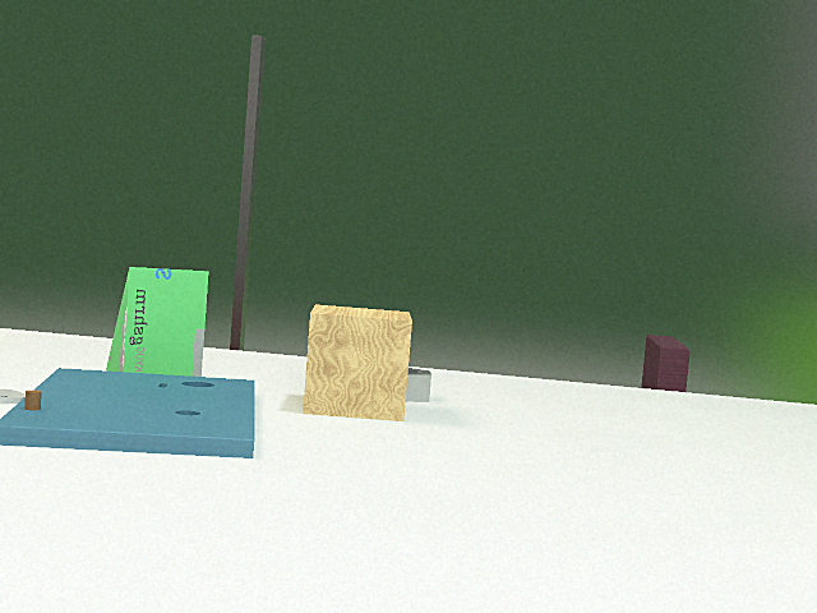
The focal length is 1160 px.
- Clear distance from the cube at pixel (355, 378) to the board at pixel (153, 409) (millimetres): 28
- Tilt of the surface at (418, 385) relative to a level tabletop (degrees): 90
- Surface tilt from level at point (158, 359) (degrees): 90
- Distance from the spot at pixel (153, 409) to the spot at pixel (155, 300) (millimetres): 132
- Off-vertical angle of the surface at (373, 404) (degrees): 0
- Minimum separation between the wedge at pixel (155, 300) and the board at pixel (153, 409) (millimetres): 4
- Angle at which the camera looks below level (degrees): 5
